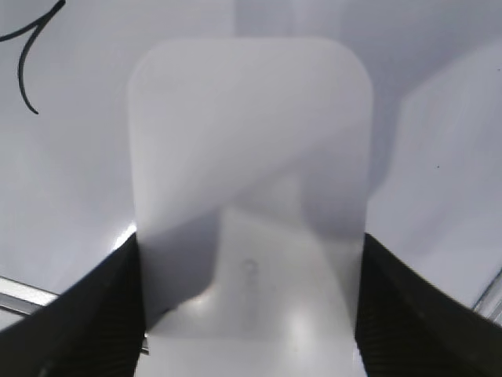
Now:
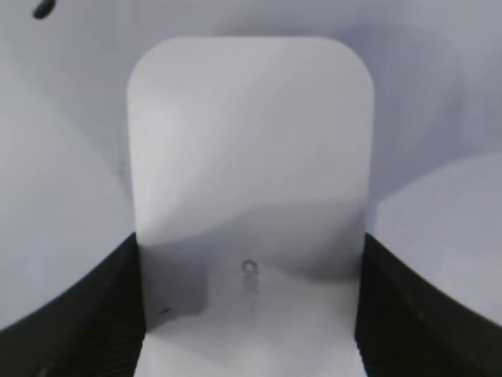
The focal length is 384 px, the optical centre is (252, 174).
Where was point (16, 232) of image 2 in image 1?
out of view
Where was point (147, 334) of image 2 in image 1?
moved
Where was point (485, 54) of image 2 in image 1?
out of view
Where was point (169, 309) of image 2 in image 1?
moved
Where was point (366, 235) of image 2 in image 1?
on the gripper
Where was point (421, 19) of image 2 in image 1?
out of view
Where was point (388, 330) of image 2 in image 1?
on the gripper
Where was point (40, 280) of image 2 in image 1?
out of view
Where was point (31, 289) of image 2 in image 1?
out of view
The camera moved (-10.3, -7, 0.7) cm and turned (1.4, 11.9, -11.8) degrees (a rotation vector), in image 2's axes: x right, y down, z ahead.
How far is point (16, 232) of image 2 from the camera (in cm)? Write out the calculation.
Match in image 1: out of view, so can't triangulate
Depth by eye ≈ 15.4 cm
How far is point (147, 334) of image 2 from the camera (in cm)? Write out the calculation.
Match in image 1: it moved, so can't triangulate
Depth by eye ≈ 10.9 cm
